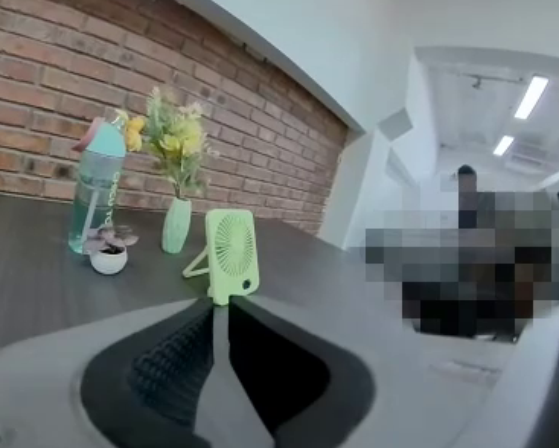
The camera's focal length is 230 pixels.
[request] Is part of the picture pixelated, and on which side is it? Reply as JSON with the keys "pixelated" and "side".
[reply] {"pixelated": true, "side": "right"}
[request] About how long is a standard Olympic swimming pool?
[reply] An Olympic swimming pool is 50 metres long.
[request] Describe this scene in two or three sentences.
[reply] A gripper with black and grey fingers reaches toward a dark tabletop holding a small light green fan, a green vase of yellow flowers, a little potted plant and a teal bottle. A brick wall runs behind them. On the right is a bright white room with ceiling lights and a pixelated area.
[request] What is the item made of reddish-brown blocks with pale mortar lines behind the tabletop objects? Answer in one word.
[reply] Wall
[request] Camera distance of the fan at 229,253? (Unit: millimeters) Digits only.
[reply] 401
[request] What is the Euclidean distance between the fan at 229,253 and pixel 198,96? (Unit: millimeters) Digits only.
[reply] 575
